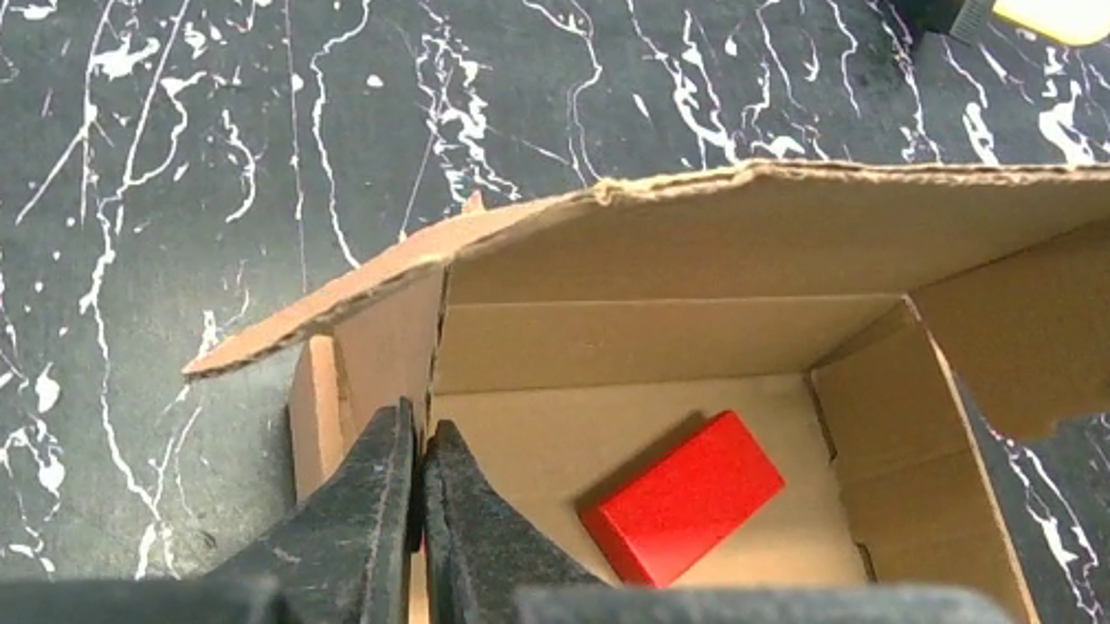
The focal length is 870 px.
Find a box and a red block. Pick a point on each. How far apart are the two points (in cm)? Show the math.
Box: pixel (803, 297), depth: about 22.9 cm
Red block: pixel (680, 506), depth: about 25.2 cm
Gap across the image: about 6.6 cm
Depth gap = 25.2 - 22.9 = 2.3 cm
Straight-line distance = sqrt(gap across the image^2 + depth gap^2) = sqrt(6.6^2 + 2.3^2) = 7.0 cm
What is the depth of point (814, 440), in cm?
28.6
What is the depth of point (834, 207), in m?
0.166
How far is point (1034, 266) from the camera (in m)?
0.209
